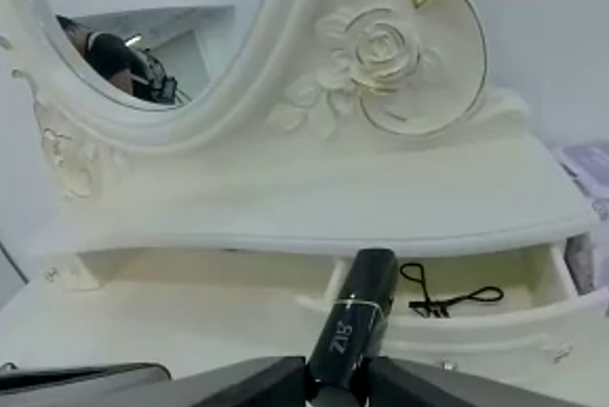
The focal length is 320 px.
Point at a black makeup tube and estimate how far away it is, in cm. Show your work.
Position in the image: (348, 319)
Endpoints: (324, 320), (381, 337)
Size in pixels = sqrt((381 - 324)**2 + (337 - 320)**2) = 59 px
True size ~ 2.2 cm
Depth = focal length * true size / size in pixels = 320 * 2.2 / 59 = 11.9 cm
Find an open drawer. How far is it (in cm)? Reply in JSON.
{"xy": [513, 327], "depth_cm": 13.6}
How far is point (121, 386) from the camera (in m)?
0.105
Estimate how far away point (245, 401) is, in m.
0.074
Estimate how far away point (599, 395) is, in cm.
14.3
